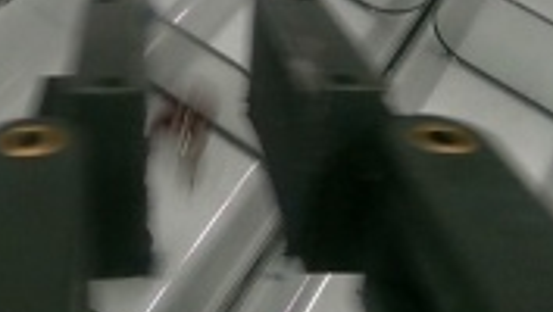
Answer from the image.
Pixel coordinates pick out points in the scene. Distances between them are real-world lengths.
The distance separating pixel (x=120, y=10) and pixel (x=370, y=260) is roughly 0.047 m.
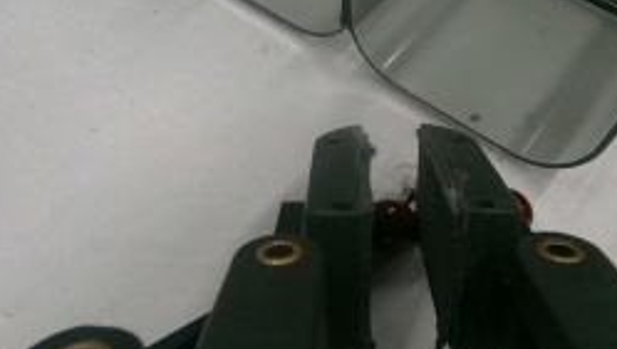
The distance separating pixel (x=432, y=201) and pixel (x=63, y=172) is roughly 0.078 m.
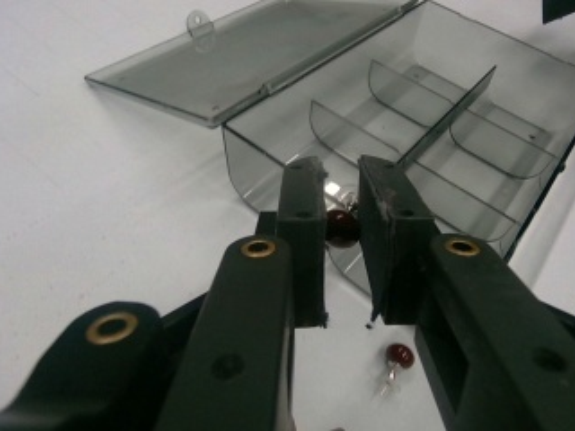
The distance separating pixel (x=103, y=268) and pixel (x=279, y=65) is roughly 0.178 m.
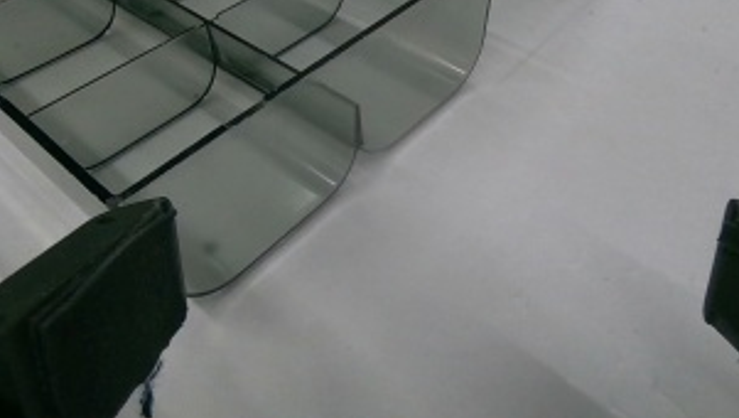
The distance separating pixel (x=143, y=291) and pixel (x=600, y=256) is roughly 0.108 m.
